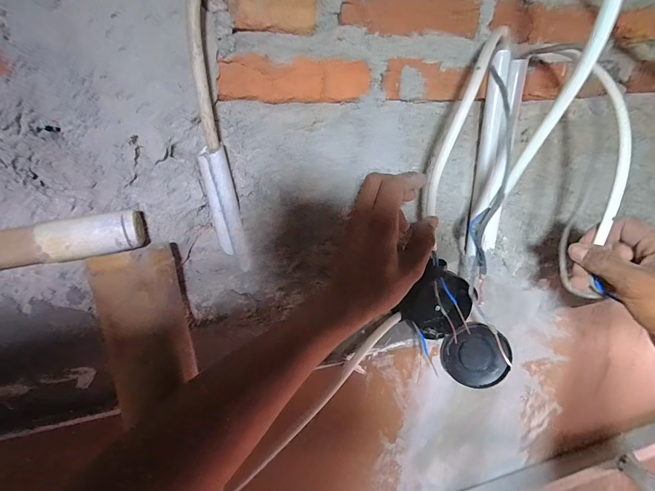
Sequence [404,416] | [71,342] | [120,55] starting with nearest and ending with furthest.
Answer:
[120,55] < [71,342] < [404,416]

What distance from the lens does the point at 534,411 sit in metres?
0.554

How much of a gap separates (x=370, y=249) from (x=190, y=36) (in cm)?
22.2

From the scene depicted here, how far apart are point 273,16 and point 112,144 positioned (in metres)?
0.190

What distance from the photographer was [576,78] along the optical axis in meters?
0.222

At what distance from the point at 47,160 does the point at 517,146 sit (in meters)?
0.524

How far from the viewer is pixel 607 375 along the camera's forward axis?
1.844 feet

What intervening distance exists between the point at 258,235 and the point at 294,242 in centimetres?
4.1

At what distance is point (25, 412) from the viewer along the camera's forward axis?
320mm

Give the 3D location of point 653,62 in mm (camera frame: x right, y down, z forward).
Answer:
(423, -238, 421)

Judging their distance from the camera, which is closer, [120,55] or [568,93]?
[568,93]

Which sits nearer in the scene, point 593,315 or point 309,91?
point 309,91

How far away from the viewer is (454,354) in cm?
43.1

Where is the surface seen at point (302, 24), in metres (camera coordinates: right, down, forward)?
(-0.024, -0.216, 0.316)

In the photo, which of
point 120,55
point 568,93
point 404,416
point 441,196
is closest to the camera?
point 568,93

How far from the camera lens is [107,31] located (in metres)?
0.264

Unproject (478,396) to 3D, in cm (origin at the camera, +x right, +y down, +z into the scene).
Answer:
(23.2, 23.3, 49.8)

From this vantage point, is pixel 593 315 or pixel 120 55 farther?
pixel 593 315

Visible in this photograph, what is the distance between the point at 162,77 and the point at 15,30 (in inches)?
4.15

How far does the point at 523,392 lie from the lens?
53.0cm

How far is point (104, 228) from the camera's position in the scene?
0.874 ft

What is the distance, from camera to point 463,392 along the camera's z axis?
48.6 cm
